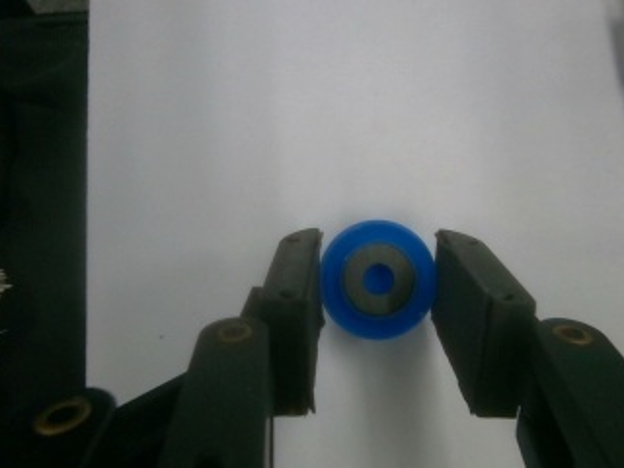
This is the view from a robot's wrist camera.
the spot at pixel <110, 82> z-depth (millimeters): 138
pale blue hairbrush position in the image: Pale blue hairbrush not found.
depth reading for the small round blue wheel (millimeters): 93
